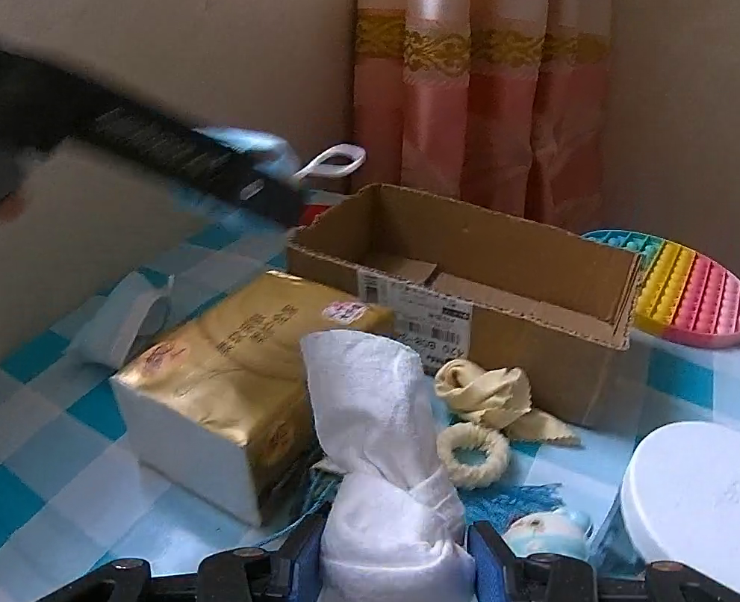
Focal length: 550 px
Operator: Which is closer to where the photo was taken from, point (387, 22) or point (647, 393)?
Robot: Point (647, 393)
Operator: how far is it point (54, 462) to point (396, 396)
Robot: About 25.5 cm
Operator: Which is more close to camera, point (92, 544) or point (709, 81)?
Robot: Point (92, 544)
Operator: For point (396, 396) and point (68, 408), whose distance to the camera is larger?
Robot: Point (68, 408)
Operator: Looking at this photo, what's the depth of point (54, 462)?
Robot: About 28.2 cm
Operator: Point (647, 393) is how far from point (92, 544)?
Robot: About 35.9 cm
